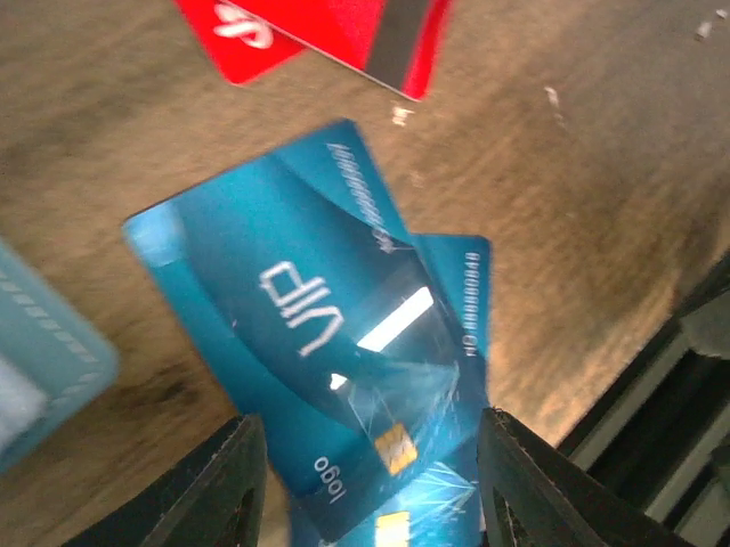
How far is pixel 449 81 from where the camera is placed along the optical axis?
11.1 centimetres

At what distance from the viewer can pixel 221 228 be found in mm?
92

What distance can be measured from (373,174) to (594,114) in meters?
0.074

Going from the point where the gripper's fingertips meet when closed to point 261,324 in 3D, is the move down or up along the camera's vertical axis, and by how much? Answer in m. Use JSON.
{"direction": "up", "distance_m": 0.025}

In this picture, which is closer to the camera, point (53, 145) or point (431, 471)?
point (53, 145)

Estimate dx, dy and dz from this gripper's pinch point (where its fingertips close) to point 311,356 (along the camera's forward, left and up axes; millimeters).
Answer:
(5, 14, 17)

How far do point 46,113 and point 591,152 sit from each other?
0.133m

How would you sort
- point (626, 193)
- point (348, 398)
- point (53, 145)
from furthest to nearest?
point (626, 193) → point (348, 398) → point (53, 145)

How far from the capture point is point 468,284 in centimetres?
11.6

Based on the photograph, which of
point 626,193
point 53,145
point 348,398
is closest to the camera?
point 53,145

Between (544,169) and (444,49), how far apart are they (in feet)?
0.139

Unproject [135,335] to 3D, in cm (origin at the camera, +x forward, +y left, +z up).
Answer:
(8.7, 4.6, -1.1)

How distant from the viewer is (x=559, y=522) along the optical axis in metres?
0.062

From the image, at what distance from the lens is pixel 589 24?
0.127 m

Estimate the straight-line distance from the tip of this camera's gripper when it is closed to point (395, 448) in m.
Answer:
0.018

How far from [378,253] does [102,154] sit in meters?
0.059

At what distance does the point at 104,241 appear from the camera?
8.4 centimetres

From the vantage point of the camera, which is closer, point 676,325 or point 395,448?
point 395,448

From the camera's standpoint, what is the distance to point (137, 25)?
8.4 centimetres

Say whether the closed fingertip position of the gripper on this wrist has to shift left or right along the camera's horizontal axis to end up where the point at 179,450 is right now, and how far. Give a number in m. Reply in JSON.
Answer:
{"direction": "left", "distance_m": 0.040}

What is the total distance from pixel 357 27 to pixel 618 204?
0.093 metres

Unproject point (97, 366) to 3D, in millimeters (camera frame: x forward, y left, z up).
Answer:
(80, 49, -16)

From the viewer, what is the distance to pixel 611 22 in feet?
0.427

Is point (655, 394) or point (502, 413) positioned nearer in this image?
point (502, 413)

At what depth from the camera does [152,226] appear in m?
0.087

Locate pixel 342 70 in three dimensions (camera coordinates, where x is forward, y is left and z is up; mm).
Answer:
(100, 6, 47)

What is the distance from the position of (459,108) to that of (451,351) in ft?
0.202
